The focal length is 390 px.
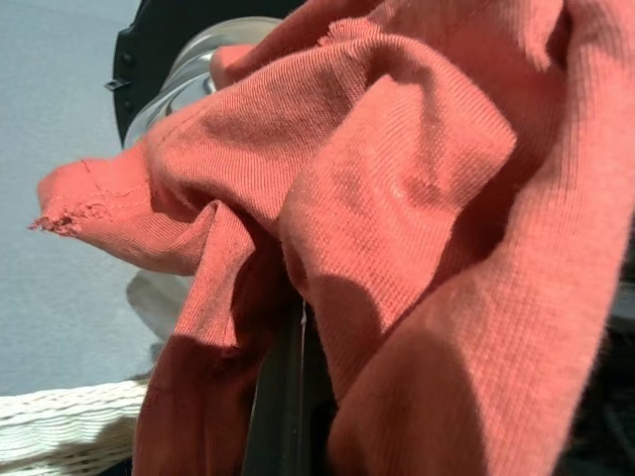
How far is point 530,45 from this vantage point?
0.071m

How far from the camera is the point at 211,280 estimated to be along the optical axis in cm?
9.3

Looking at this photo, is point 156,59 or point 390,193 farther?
point 156,59

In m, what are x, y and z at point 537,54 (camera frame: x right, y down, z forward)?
(0.041, -0.035, 0.071)

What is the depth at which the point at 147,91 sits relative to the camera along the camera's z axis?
354mm

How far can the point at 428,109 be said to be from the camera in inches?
3.06

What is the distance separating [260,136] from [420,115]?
0.137 ft

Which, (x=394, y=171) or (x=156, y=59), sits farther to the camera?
(x=156, y=59)

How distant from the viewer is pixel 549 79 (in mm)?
70

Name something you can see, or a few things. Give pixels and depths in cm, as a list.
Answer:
- cloth (396, 227): 7.3 cm

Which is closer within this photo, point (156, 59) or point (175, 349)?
point (175, 349)

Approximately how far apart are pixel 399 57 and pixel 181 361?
3.31 inches

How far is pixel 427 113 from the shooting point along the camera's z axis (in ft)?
0.255

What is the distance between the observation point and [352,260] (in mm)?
71

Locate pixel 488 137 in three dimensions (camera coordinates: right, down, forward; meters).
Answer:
(0.034, -0.020, 0.076)

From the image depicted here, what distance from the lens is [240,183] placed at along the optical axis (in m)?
0.099

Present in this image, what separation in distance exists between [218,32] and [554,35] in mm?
270
